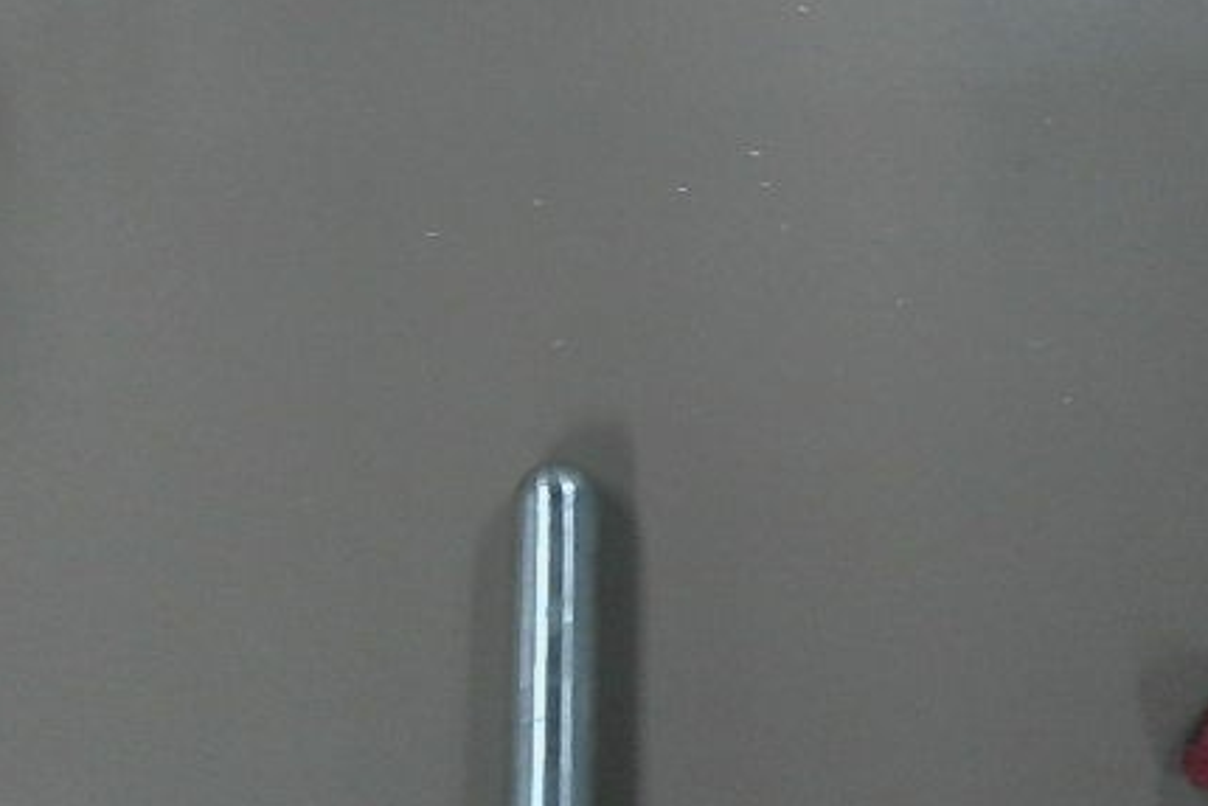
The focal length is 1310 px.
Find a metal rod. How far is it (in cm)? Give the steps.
Location: (557, 504)
Opposite edges: (515, 681), (594, 683)
Apparent size = √((594 − 515)² + (683 − 681)²) = 79 px
Real size ≈ 2.1 cm
Depth = focal length × real size ÷ apparent size = 1310 × 2.1 ÷ 79 = 34.8 cm
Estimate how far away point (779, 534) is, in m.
0.37
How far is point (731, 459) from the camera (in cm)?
37.4
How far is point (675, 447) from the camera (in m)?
0.37
